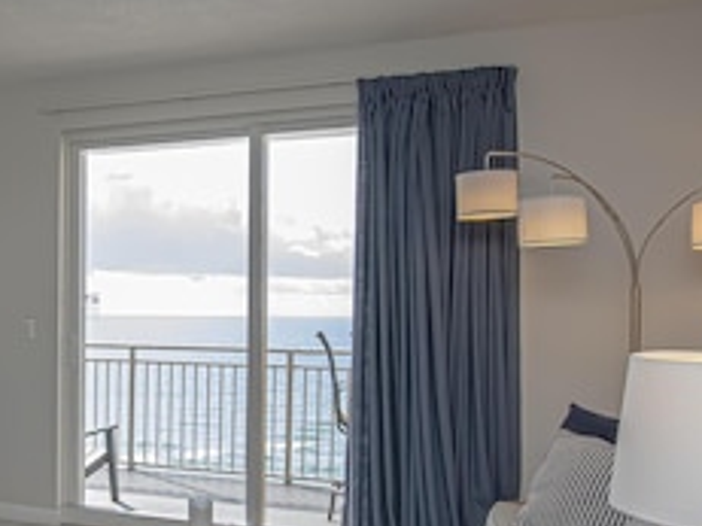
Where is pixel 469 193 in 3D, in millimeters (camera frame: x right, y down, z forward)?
(452, -286, 3979)

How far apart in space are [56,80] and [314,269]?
1849 millimetres

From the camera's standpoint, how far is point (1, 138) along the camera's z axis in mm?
4916

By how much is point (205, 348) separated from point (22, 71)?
7.00ft

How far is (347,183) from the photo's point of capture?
4748 millimetres

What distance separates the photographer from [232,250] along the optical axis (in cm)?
490

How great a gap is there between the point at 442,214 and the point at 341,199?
0.60 meters

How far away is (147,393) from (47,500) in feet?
4.00

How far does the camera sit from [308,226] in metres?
4.95

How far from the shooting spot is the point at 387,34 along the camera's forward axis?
4.49 meters

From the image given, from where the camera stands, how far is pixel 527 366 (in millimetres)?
4463

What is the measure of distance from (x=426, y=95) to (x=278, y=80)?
0.76 metres

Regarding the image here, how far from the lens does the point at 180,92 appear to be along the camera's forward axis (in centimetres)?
472

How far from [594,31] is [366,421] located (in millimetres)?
2081

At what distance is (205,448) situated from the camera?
230 inches

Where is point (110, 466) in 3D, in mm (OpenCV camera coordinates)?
(-1544, 1325, 5353)

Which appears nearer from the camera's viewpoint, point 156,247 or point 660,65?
point 660,65

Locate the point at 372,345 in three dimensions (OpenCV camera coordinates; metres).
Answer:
(0.07, 0.41, 4.43)

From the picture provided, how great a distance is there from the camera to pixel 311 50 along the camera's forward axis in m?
4.63

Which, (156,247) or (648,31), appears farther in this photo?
(156,247)
